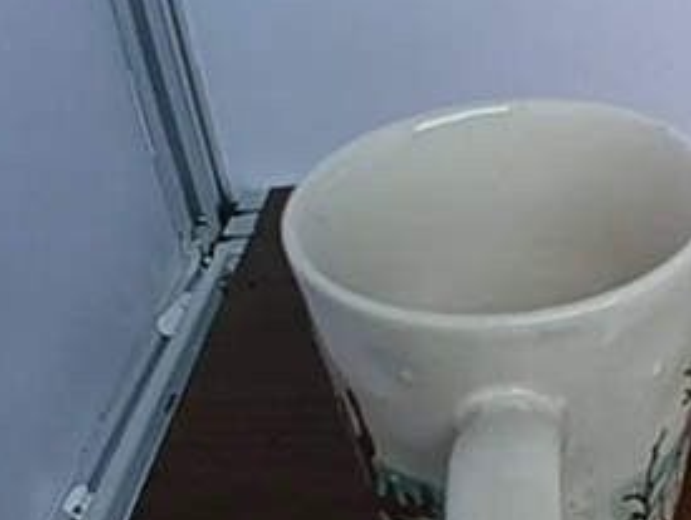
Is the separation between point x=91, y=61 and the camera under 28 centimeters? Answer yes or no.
no

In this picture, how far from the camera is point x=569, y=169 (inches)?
7.8 inches

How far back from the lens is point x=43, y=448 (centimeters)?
35.1 centimeters

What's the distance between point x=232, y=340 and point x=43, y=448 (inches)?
3.9 inches

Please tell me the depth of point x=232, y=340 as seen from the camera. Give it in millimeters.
387 millimeters

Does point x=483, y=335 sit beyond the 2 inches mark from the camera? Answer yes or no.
yes

